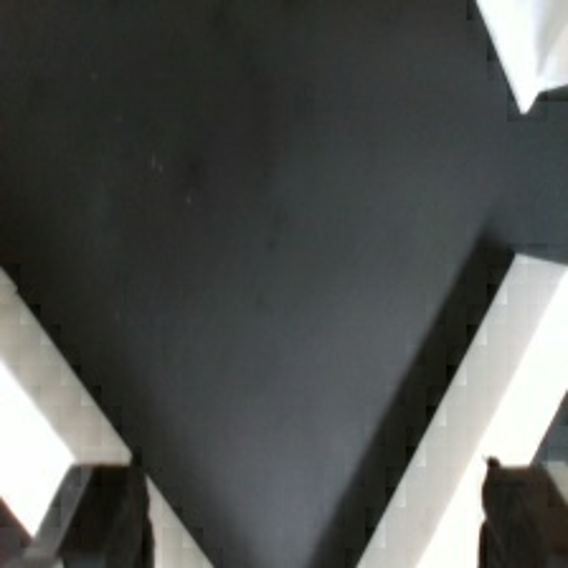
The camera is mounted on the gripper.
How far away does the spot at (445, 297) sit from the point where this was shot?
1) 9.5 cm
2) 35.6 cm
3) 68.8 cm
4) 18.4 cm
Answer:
4
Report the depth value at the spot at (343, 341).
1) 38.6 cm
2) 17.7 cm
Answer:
2
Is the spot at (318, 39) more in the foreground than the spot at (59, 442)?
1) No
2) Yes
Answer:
1
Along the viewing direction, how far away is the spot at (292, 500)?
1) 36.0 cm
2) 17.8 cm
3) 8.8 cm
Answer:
2
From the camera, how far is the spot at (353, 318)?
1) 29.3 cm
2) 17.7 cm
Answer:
2
